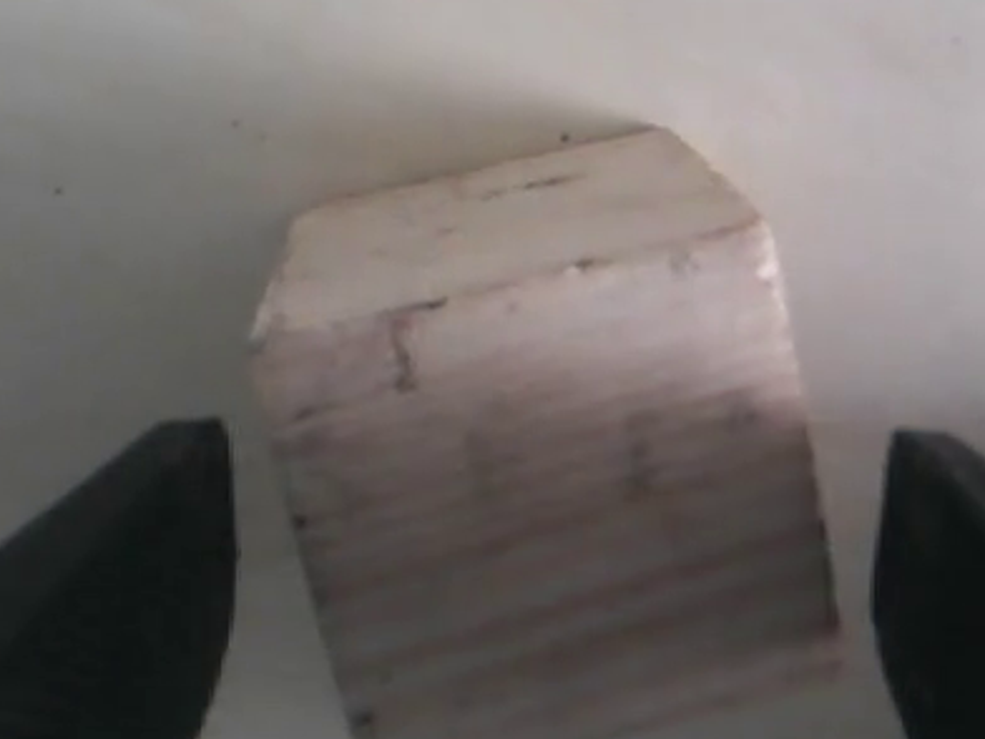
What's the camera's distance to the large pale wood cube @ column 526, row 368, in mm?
Around 116 millimetres.
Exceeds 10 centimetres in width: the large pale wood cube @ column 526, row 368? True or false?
False.
